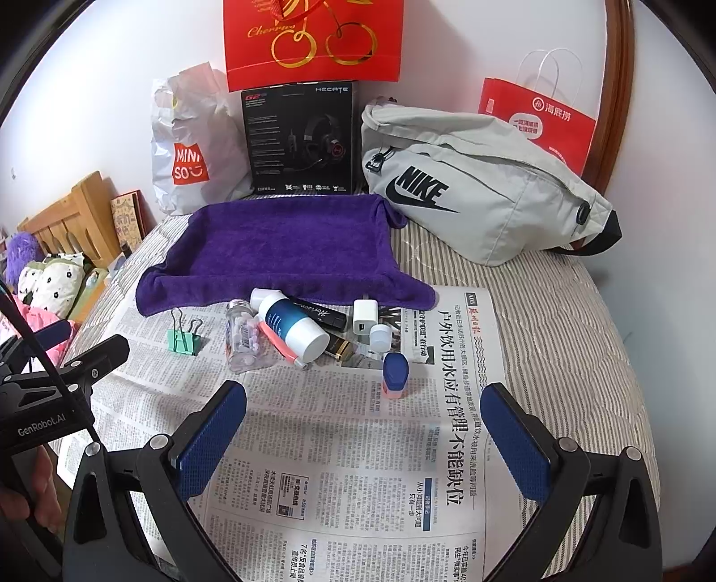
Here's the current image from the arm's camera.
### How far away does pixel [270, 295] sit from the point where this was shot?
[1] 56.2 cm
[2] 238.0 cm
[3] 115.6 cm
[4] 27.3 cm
[4]

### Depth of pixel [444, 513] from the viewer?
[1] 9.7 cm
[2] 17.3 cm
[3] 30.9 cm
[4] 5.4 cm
[2]

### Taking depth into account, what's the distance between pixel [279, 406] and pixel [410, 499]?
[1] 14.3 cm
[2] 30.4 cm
[1]

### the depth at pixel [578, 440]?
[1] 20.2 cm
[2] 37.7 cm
[1]

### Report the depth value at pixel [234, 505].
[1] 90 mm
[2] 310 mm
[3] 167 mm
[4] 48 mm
[3]

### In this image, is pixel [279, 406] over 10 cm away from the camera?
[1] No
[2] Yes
[2]

